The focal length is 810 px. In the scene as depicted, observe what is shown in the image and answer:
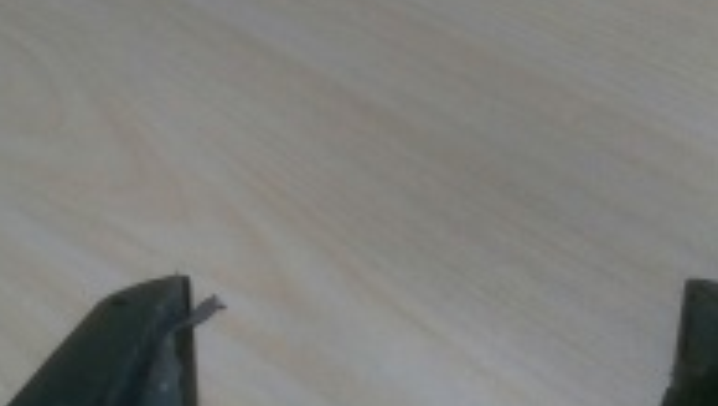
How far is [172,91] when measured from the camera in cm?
19.1

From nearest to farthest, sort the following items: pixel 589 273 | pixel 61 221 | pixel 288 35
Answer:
1. pixel 589 273
2. pixel 61 221
3. pixel 288 35

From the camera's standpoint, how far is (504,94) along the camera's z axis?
0.175m

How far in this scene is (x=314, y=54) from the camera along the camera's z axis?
0.191 metres

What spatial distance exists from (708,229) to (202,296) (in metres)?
0.096

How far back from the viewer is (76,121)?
19.0 cm

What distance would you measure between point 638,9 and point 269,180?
0.091 metres

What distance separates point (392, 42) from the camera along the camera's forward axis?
190 millimetres

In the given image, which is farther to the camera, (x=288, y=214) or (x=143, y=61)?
(x=143, y=61)

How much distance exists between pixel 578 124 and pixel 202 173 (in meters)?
0.079

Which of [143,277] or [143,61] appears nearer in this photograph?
[143,277]

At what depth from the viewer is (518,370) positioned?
0.137 meters

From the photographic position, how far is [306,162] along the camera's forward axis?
0.564 feet

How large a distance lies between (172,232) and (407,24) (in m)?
0.074

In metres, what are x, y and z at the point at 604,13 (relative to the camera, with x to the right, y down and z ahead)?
(0.055, -0.042, 0.186)

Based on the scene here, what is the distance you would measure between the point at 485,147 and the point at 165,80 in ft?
0.256

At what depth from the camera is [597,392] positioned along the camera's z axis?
0.132 metres

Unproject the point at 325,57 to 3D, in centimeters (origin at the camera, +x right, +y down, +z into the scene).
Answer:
(-0.8, -3.3, 19.0)

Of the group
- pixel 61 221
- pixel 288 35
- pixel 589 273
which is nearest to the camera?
pixel 589 273

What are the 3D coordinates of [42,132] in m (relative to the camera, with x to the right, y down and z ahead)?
(-0.073, -0.016, 0.189)

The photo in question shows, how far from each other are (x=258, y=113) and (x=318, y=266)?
4.4 centimetres

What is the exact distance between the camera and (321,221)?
162 millimetres

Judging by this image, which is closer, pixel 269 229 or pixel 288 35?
pixel 269 229
